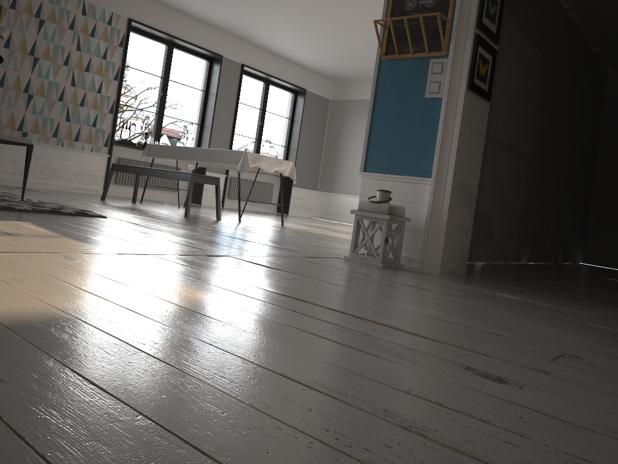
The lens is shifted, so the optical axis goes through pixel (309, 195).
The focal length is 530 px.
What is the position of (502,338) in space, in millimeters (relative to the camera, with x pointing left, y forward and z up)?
(-600, 1657, -444)

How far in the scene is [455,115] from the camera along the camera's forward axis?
3365mm

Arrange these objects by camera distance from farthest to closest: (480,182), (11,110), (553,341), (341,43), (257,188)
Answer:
(257,188)
(341,43)
(11,110)
(480,182)
(553,341)

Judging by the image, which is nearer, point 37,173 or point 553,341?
point 553,341

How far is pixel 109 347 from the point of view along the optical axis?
1032 millimetres

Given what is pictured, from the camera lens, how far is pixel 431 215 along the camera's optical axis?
3.39 metres

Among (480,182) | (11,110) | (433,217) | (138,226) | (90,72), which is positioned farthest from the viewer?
(90,72)

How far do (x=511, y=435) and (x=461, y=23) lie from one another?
300cm

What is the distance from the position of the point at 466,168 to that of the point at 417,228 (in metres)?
0.50

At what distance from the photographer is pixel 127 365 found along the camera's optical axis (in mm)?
945

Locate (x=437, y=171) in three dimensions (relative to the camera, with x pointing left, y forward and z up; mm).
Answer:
(-813, 3384, 153)

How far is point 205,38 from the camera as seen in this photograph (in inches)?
352

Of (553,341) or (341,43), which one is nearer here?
(553,341)

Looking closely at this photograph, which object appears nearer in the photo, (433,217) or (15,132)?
(433,217)

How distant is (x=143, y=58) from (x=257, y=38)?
120ft

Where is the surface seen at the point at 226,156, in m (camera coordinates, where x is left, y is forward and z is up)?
(0.93, 6.01, 0.44)

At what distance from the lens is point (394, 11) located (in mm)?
3755

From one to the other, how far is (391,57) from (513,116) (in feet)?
7.08

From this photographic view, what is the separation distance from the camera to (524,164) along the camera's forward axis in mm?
5703

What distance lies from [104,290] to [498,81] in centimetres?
430

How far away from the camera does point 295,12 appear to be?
25.2 ft

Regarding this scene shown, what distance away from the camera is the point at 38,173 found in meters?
7.08

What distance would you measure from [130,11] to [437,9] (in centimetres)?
574
